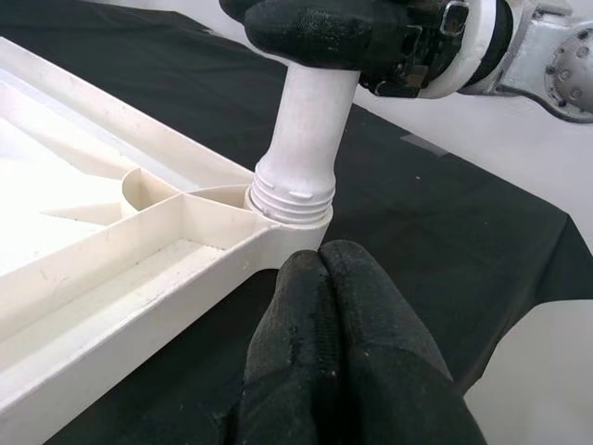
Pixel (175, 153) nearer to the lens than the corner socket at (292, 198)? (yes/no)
no
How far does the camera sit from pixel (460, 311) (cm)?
Its depth is about 27.3 cm.
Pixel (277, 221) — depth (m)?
0.229 m or so.
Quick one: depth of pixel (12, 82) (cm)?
The depth is 36.4 cm.
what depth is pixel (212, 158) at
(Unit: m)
The camera is 0.263 m from pixel (212, 158).
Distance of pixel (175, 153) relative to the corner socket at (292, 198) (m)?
Straight line: 0.113 m.
